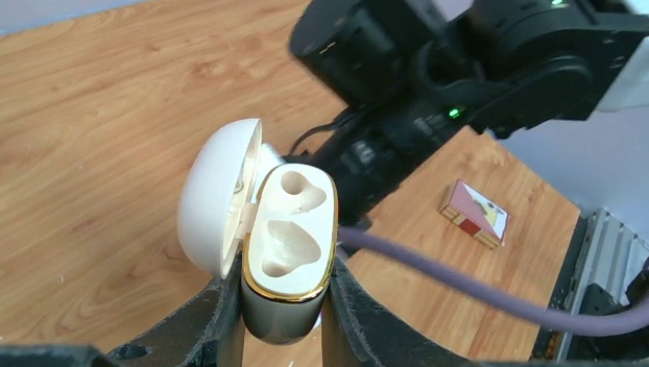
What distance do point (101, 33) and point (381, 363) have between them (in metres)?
0.63

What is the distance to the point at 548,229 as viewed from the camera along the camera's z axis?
0.73 meters

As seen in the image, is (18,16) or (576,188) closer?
(18,16)

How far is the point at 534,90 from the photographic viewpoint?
0.24m

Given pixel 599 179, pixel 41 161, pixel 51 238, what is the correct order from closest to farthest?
pixel 51 238 → pixel 41 161 → pixel 599 179

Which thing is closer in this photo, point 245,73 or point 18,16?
point 18,16

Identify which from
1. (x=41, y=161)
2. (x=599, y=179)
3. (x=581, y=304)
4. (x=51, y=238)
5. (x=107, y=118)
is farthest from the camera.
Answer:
(x=599, y=179)

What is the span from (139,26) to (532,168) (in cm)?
71.4

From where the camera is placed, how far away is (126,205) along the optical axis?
0.44 meters

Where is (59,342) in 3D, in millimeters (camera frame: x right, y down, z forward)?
(-214, 129, 341)

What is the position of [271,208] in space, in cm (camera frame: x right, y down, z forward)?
(-1.5, 0.7, 12.3)

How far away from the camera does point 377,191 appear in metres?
0.29

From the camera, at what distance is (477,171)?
744 millimetres

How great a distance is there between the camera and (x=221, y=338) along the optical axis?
8.3 cm

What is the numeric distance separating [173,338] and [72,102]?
497mm

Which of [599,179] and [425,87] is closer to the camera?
[425,87]

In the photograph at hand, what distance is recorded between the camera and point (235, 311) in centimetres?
10.3

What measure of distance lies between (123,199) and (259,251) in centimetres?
38.2

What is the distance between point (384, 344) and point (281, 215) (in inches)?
1.98

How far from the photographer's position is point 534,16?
0.24 metres

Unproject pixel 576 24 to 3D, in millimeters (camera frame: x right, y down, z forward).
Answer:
(119, -75, 227)

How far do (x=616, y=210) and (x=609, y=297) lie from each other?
22.7cm

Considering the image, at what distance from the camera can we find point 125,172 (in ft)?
1.52
